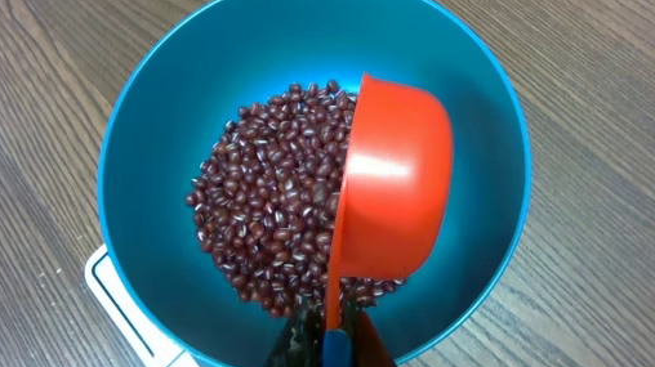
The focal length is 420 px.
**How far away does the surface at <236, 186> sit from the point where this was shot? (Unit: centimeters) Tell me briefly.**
The scene depth at the surface at <236, 186> is 20.9 cm.

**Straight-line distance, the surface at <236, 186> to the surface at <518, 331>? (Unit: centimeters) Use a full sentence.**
Going straight from the surface at <236, 186> to the surface at <518, 331> covers 17.3 cm.

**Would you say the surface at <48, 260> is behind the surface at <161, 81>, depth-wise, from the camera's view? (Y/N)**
Y

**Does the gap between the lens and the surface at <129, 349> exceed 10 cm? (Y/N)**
Y

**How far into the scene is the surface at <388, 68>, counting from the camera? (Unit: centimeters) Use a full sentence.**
The z-distance from the camera to the surface at <388, 68> is 21.7 cm.

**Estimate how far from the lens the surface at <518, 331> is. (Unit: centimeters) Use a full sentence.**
The distance from the camera to the surface at <518, 331> comes out to 23.0 cm.

